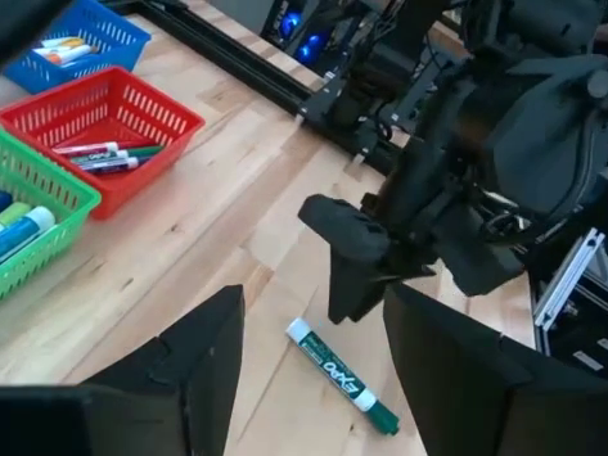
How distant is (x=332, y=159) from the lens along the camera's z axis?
60.3 centimetres

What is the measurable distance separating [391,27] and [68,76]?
0.373 metres

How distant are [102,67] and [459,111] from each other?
1.256ft

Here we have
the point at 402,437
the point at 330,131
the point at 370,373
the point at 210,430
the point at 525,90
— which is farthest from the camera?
the point at 330,131

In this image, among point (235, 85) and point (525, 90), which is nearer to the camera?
point (525, 90)

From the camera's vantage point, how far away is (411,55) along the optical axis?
0.530 meters

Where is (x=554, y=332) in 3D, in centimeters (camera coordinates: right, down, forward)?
(39.5, 16.5, 67.4)

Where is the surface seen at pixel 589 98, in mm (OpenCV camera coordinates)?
(142, -65, 215)

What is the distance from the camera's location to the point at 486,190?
0.751 feet

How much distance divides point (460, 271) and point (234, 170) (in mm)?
294

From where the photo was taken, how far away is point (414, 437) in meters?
0.357

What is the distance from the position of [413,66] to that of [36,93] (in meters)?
0.437

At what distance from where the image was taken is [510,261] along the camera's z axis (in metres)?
0.273

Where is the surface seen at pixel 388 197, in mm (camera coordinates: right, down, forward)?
(60, -22, 302)

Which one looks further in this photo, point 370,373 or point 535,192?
point 370,373

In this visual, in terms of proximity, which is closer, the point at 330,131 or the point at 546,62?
the point at 546,62

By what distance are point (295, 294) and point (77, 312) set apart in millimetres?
191

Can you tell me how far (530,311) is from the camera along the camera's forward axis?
57.7cm

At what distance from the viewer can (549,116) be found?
21.6 centimetres

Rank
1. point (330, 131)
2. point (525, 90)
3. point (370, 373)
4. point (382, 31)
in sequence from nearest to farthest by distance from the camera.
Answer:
point (525, 90) < point (370, 373) < point (382, 31) < point (330, 131)

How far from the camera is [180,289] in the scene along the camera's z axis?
0.347 metres

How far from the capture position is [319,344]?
1.176 ft

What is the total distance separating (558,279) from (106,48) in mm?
668
